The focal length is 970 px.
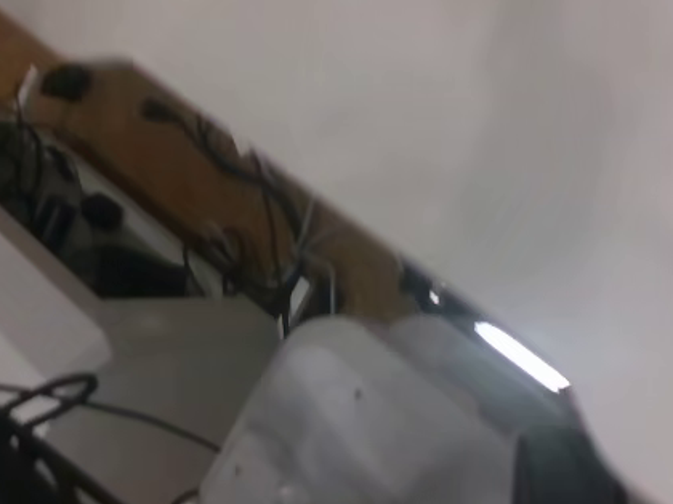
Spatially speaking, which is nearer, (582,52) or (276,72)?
(582,52)

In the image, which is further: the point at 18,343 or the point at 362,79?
the point at 18,343

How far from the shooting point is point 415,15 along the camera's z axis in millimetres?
487

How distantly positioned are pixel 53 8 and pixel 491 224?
13.49 inches

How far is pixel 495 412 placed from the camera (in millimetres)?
457

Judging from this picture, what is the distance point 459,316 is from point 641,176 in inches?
4.22

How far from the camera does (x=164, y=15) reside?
0.582 metres

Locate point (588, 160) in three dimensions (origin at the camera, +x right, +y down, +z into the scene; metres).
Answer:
(0.112, -0.041, 0.435)

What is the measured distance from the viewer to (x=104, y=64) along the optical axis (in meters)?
0.612

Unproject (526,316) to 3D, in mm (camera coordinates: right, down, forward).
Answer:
(88, 30, 450)

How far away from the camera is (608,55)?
0.432 m

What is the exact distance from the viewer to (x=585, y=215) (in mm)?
436

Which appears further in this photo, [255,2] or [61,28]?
[61,28]

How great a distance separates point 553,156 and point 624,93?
0.040 meters

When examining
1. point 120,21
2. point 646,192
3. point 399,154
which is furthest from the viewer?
point 120,21

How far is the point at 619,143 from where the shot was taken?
428 millimetres

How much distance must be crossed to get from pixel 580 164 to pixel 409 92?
0.319 ft

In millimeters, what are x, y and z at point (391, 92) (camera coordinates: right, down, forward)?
(28, -81, 494)

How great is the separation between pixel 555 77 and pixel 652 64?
0.043 metres

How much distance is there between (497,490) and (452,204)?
0.136m

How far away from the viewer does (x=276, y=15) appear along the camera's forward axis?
53.5 cm

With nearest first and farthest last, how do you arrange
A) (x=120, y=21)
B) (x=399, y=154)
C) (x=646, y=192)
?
(x=646, y=192)
(x=399, y=154)
(x=120, y=21)

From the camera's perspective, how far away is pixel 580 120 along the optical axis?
43.8cm
